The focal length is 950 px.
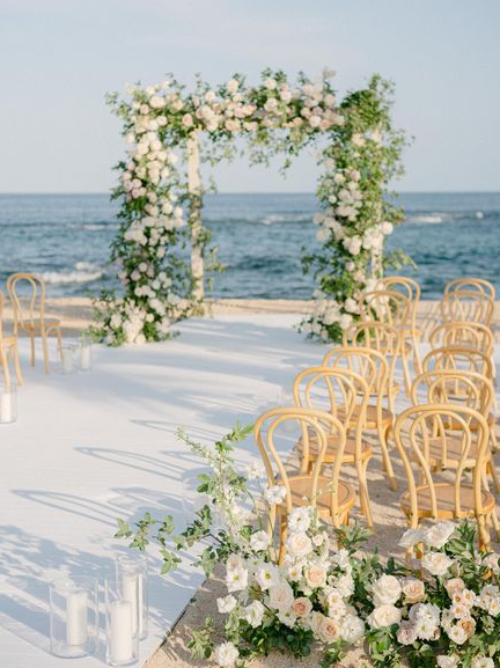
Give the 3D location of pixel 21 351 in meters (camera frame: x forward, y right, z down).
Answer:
(9.67, -2.34, 0.18)

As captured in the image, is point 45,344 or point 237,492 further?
point 45,344

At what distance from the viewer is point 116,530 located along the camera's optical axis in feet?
14.7

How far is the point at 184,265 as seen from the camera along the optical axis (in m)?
10.5

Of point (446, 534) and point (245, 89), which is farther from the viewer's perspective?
point (245, 89)

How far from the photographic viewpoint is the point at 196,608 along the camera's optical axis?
370 cm

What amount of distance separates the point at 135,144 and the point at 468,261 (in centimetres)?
2272

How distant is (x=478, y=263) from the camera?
100ft

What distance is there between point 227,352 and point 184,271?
155 cm

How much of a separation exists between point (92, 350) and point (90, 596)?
20.7ft

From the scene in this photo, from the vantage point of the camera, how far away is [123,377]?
27.1ft

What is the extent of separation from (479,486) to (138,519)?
5.69 feet

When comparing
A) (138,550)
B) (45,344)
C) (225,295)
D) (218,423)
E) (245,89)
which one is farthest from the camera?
(225,295)

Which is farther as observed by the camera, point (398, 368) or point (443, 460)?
point (398, 368)

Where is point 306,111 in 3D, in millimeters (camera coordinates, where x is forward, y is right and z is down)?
(9599, 570, -2255)

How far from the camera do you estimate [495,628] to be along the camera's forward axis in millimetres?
3253

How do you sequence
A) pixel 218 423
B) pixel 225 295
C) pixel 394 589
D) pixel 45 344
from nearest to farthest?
pixel 394 589
pixel 218 423
pixel 45 344
pixel 225 295

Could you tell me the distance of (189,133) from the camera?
10162 millimetres

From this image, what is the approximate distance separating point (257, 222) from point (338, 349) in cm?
3920

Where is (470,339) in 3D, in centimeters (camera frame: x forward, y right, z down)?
(762, 178, 5)

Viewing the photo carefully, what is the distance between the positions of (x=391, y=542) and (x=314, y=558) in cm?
115

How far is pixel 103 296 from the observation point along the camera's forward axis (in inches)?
392

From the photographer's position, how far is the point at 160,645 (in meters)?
3.40
